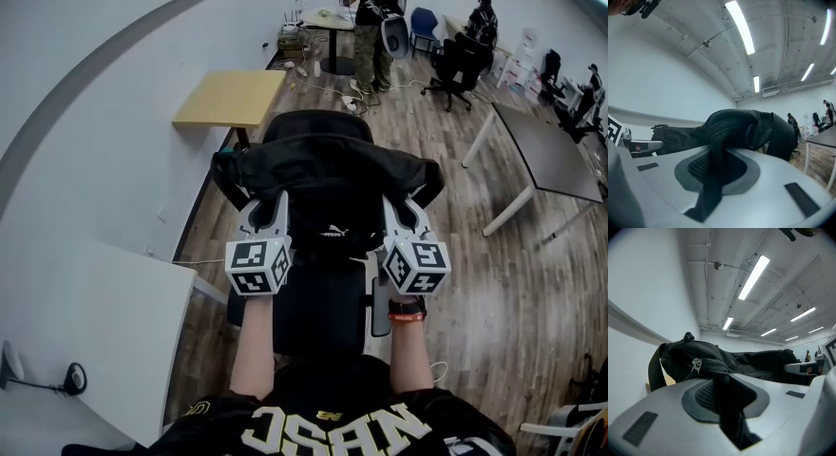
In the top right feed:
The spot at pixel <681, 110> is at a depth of one hundred seven centimetres.
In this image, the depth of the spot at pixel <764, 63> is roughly one hundred ninety-seven centimetres.
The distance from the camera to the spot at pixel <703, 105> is one hundred sixty-three centimetres.
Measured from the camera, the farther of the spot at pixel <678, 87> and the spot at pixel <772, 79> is the spot at pixel <772, 79>.
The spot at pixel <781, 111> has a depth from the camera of three hundred thirteen centimetres.
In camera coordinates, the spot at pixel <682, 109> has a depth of one hundred nine centimetres.
